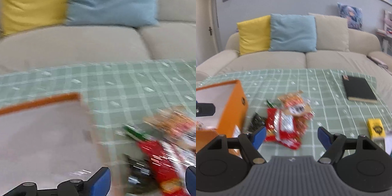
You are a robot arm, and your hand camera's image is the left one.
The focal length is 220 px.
* **distance between the surface at [111, 165] and the orange box seen at [2, 112]:** 20.3 cm.
* **camera range to the orange box seen at [2, 112]:** 32.1 cm.
* **depth at the surface at [16, 143]:** 35.9 cm.
* **the surface at [79, 96] / the surface at [113, 92] distance:** 21.9 cm.
